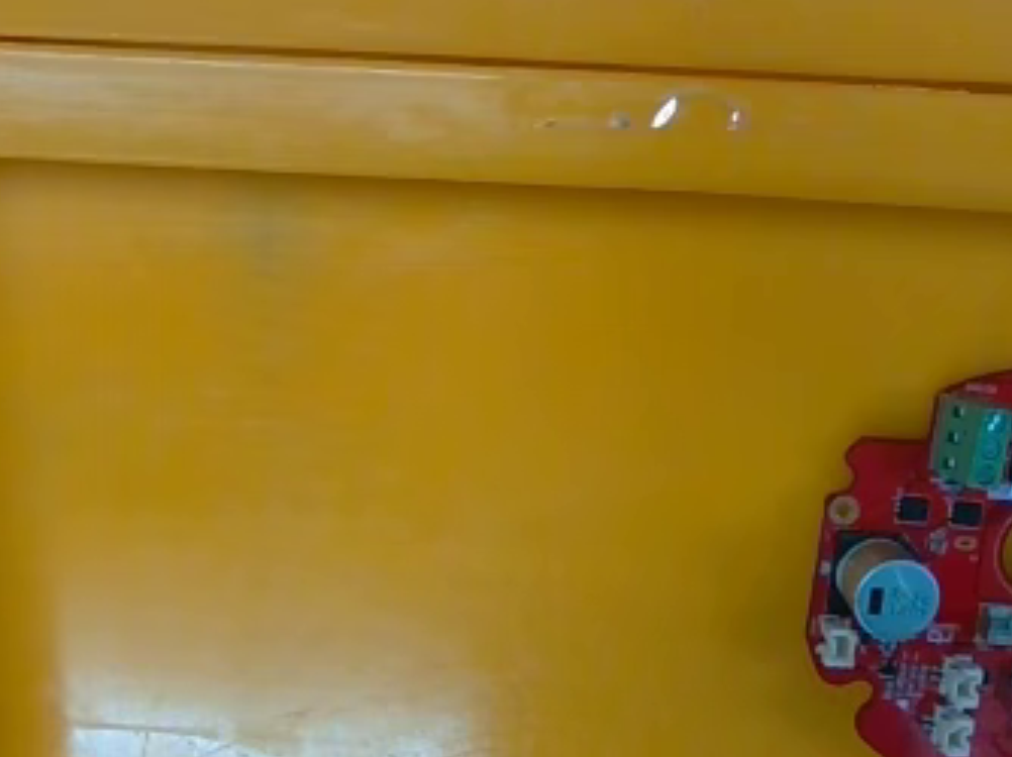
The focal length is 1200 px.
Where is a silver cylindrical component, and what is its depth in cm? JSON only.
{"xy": [889, 595], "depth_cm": 22.6}
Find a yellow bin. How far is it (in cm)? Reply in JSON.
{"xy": [274, 364], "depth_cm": 24.0}
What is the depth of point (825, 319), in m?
0.231
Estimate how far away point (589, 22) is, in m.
0.152
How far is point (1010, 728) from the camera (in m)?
0.245
